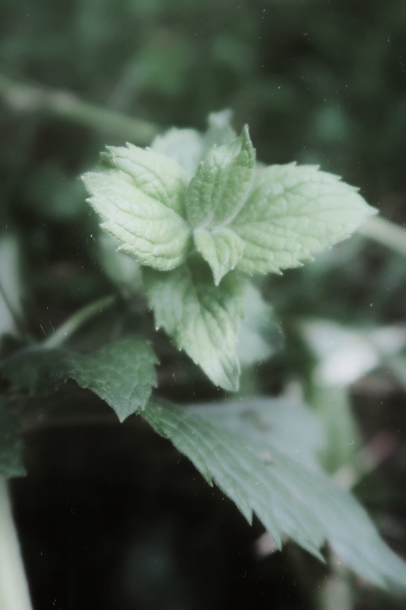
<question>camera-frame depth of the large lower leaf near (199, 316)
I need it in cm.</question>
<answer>18.7</answer>
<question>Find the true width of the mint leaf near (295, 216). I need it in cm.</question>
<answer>2.2</answer>
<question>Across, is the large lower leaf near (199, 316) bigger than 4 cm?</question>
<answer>no</answer>
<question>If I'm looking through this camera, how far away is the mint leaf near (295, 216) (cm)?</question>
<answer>18.8</answer>
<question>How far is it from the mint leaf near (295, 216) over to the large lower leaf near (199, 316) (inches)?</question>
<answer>1.2</answer>
